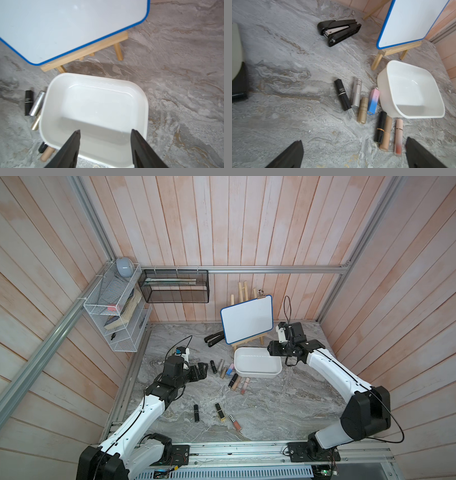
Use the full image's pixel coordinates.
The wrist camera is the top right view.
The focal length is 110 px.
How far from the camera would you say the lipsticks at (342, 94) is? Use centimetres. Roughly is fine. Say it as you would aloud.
Twenty-six centimetres

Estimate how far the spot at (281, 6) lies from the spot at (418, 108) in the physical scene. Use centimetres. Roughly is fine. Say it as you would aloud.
Fifty-two centimetres

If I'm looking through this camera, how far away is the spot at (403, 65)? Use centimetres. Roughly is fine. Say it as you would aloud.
Thirty-three centimetres

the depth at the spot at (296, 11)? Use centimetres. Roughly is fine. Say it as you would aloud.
Thirty-two centimetres

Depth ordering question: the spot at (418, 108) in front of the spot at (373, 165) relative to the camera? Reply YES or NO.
NO

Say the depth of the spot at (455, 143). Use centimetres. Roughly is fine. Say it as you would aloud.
Thirty-nine centimetres

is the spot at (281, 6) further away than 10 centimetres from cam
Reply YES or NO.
YES

